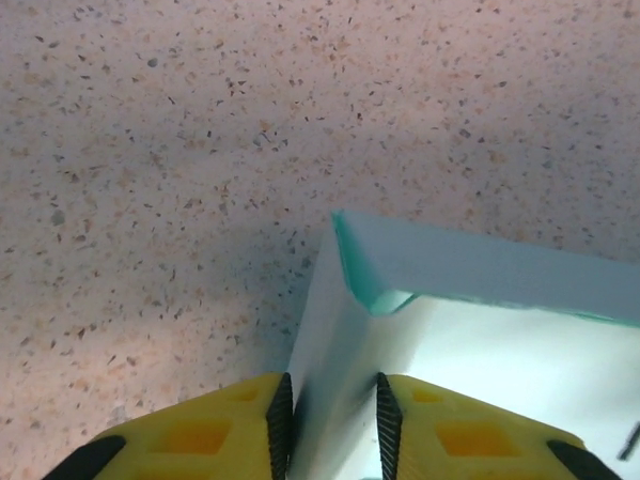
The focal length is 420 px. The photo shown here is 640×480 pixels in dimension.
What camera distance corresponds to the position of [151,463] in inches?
2.25

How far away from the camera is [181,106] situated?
0.149m

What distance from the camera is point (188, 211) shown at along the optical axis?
14.9cm

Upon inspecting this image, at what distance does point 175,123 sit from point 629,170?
0.194 m

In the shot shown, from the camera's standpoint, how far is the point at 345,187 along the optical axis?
15.9 cm

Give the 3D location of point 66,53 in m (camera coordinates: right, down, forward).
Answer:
(-0.087, -0.064, 0.143)

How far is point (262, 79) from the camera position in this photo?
0.508ft

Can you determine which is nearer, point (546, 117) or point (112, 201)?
point (112, 201)

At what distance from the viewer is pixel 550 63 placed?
17.7 centimetres

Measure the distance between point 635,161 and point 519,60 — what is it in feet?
0.232

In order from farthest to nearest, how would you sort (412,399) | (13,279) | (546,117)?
(546,117) > (13,279) > (412,399)

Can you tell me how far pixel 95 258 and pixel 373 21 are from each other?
0.446ft

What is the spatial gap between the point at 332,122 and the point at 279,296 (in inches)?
2.71

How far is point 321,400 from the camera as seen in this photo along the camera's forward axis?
0.294 feet

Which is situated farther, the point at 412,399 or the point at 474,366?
the point at 474,366

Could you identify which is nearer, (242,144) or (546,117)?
(242,144)

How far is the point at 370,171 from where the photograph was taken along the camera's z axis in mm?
161

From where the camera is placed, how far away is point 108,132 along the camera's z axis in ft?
0.475

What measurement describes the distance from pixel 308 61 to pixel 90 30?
76 millimetres

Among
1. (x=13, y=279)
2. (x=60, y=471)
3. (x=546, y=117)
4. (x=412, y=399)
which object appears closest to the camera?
(x=60, y=471)

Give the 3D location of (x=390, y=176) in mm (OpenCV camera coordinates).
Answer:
(28, -25, 162)

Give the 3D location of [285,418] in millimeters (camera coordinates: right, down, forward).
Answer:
(-7, 38, 89)

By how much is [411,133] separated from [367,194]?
0.031 m
